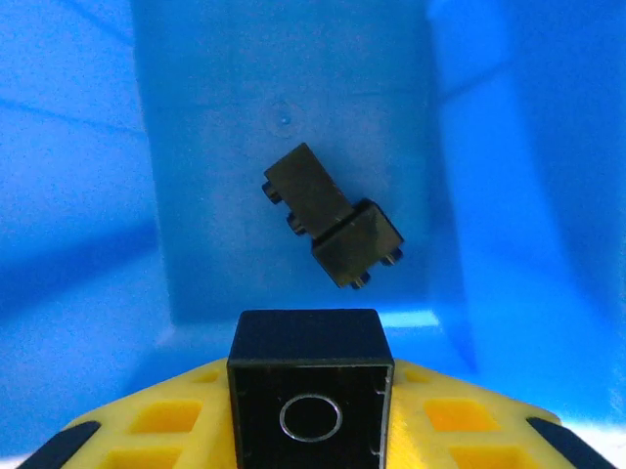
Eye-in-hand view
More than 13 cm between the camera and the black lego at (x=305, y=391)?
no
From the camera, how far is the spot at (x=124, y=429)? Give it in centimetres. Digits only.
6.2
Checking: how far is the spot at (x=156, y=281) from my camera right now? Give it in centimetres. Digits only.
17.2
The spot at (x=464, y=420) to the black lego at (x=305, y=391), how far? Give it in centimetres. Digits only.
3.0
